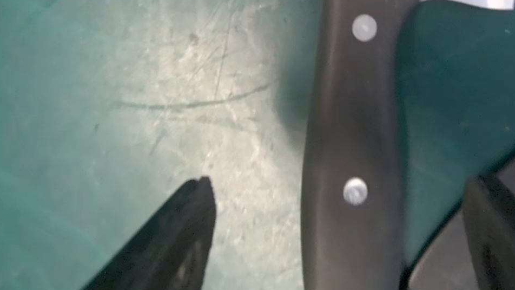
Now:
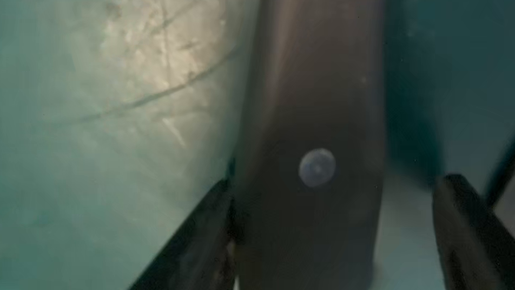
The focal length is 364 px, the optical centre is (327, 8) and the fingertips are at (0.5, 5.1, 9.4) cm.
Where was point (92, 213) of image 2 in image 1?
[136, 176]
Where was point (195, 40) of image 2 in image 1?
[239, 72]
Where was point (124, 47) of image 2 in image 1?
[193, 65]
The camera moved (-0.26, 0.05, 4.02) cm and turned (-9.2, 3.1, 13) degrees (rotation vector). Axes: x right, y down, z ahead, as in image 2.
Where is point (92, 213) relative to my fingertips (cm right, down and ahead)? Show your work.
Match in image 1: (136, 176)
Lens distortion: small
Without the rotation = (136, 176) rotated by (9.2, -3.1, -13) degrees = (159, 151)
Disparity in x = 159 - 92 = 67 px
Pixels from centre = 159 - 327 = -168 px
Depth = (focal length · move right - pixels from centre · move ahead) / disparity = (364 · (-0.26) - (-168) · 4.02) / 67 = (-94.64 - (-675.36)) / 67 = 580.72 / 67 = 8.7 cm
Right of the camera ≈ -5.6 cm
Down from the camera ≈ 4.5 cm
Offset = (right, down, depth) - fingertips = (-5.6, 4.5, 8.7) - (0.5, 5.1, 9.4) = (-6.1, -0.6, -0.7) cm
Between the fingers? no
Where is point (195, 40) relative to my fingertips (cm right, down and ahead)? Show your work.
Match in image 1: (239, 72)
Lens distortion: small
Without the rotation = (239, 72) rotated by (9.2, -3.1, -13) degrees = (230, 34)
Disparity in x = 230 - 195 = 35 px
Pixels from centre = 230 - 327 = -97 px
Depth = (focal length · move right - pixels from centre · move ahead) / disparity = (364 · (-0.26) - (-97) · 4.02) / 35 = (-94.64 - (-389.94)) / 35 = 295.3 / 35 = 8.4 cm
Right of the camera = (x - centre x) · depth / focal length = (195 - 327) · 8.4 / 364 = -3.0 cm
Down from the camera = (y - centre y) · depth / focal length = (40 - 8) · 8.4 / 364 = 0.7 cm
Offset = (right, down, depth) - fingertips = (-3.0, 0.7, 8.4) - (0.5, 5.1, 9.4) = (-3.5, -4.4, -1.0) cm
Between the fingers? no
